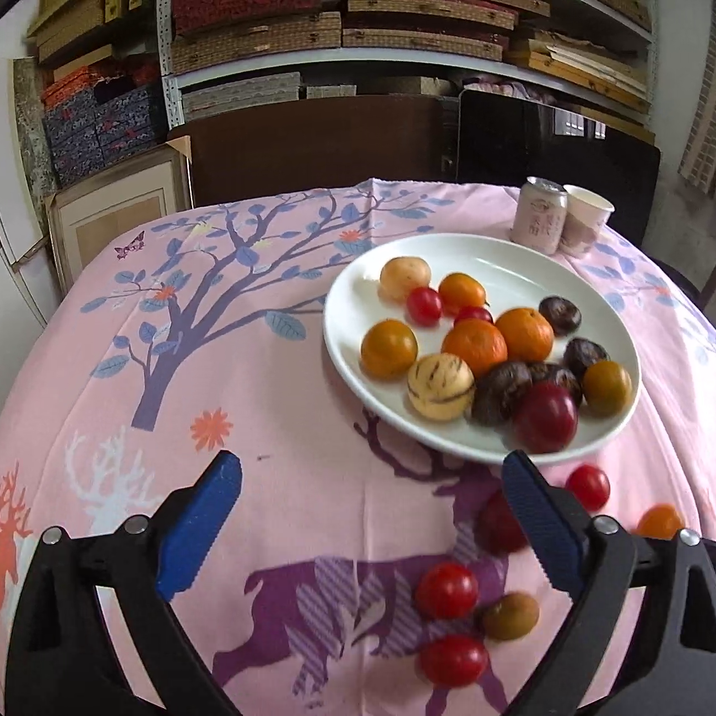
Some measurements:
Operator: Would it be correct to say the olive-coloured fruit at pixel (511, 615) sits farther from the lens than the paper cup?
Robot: No.
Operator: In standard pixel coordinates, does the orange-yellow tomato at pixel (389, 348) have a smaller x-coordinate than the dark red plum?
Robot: Yes.
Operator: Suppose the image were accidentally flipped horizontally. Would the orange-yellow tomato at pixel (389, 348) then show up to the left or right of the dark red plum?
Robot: Right.
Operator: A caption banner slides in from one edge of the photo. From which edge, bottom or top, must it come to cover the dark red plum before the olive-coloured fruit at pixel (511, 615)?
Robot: Top.
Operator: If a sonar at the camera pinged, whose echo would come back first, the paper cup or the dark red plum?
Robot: The dark red plum.
